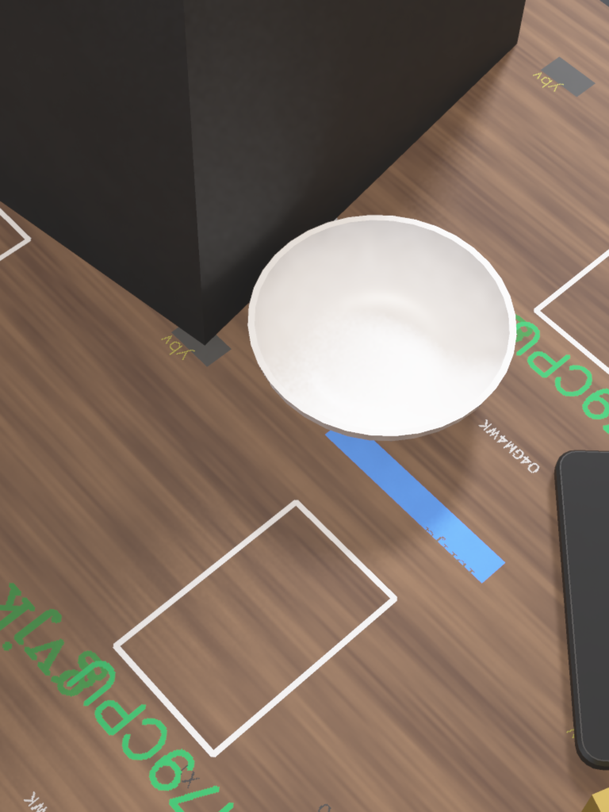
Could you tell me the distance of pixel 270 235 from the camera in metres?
0.69

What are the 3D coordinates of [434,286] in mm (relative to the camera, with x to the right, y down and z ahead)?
(62, -57, 704)

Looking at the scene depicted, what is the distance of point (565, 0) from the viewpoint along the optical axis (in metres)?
0.82

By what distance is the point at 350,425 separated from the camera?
2.091ft

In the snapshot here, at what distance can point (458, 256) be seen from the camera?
0.69 m

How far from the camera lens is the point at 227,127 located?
0.59 m

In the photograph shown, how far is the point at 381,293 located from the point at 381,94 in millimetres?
94

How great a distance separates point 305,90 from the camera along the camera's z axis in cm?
63.0

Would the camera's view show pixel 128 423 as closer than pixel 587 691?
No

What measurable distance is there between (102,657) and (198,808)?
76 mm

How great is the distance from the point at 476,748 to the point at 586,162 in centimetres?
32.1

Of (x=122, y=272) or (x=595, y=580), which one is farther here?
(x=122, y=272)

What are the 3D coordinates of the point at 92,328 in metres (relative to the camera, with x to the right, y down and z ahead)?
(-0.101, -0.037, 0.701)

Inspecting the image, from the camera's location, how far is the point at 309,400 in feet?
2.20

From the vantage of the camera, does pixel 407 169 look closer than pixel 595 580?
No

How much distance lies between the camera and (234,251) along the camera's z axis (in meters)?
0.66

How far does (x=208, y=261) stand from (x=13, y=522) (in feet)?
0.47
